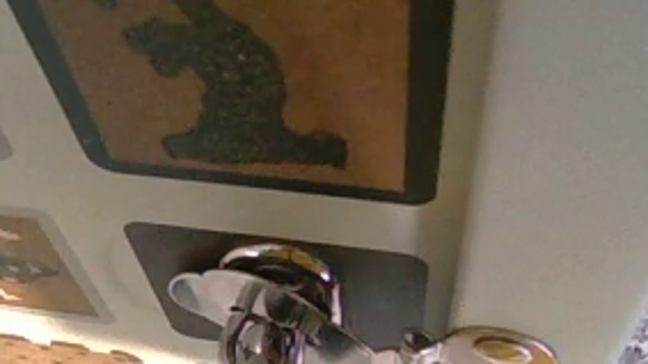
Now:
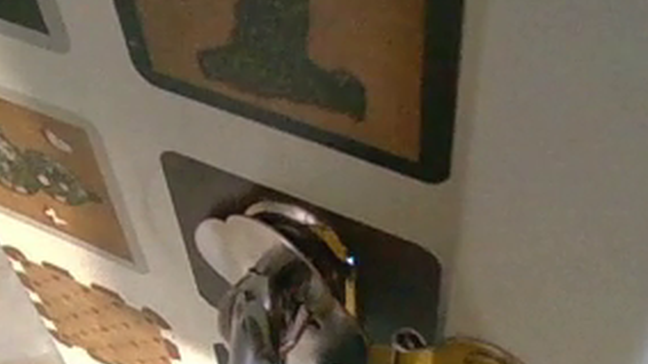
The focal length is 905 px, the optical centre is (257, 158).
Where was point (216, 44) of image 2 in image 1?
moved
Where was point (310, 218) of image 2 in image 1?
moved
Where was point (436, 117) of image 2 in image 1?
on the gripper
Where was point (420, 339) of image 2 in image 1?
on the gripper
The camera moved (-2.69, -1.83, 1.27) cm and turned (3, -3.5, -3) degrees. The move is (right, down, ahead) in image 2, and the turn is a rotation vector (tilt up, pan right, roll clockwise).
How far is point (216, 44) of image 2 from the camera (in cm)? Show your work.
Same point in image 1: it moved, so can't triangulate
Depth by eye: about 6.1 cm
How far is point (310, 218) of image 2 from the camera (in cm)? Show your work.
Same point in image 1: it moved, so can't triangulate
Depth by eye: about 7.0 cm
